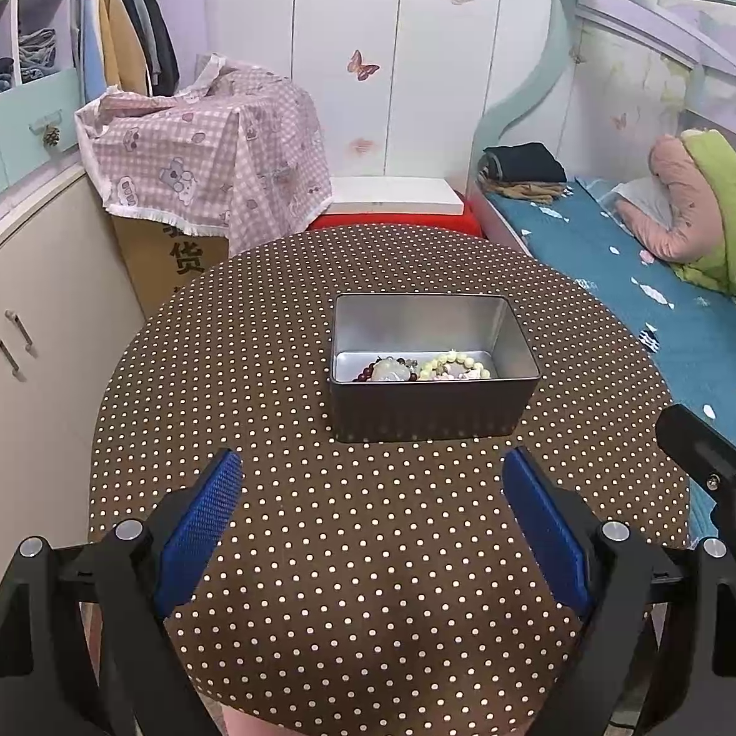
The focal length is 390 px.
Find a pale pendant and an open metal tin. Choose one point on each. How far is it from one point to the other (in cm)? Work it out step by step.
Pale pendant: pixel (390, 370), depth ≈ 31.8 cm
Open metal tin: pixel (430, 410), depth ≈ 26.2 cm
Difference in the image plane ≈ 3.5 cm
Depth difference = 31.8 - 26.2 = 5.6 cm
Straight-line distance = √(difference in the image plane² + depth difference²) = √(3.5² + 5.6²) = 6.6 cm
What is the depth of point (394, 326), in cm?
33.3
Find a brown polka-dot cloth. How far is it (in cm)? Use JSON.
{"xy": [374, 556], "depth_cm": 22.5}
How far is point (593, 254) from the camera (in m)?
1.122
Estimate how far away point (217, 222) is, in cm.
84.6
